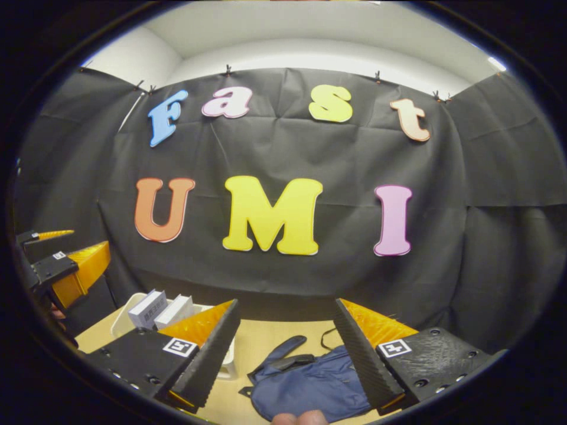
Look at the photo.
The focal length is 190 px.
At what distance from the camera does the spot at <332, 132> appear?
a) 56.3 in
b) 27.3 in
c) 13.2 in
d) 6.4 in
b
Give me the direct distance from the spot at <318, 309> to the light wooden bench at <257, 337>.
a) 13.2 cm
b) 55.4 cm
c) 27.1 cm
c
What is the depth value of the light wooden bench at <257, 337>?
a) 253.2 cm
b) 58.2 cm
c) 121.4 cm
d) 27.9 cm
b
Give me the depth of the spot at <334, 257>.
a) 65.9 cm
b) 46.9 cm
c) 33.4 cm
a
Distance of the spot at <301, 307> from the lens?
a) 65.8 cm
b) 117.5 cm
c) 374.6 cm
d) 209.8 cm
a
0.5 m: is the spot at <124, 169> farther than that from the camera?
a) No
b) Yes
b
